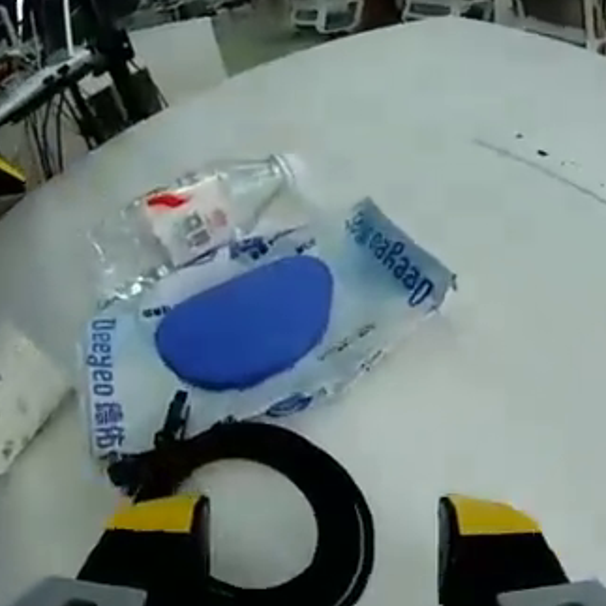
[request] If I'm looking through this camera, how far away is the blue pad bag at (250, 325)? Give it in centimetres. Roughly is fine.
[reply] 22 centimetres.
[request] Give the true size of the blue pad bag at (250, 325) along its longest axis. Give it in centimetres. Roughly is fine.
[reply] 10 centimetres.
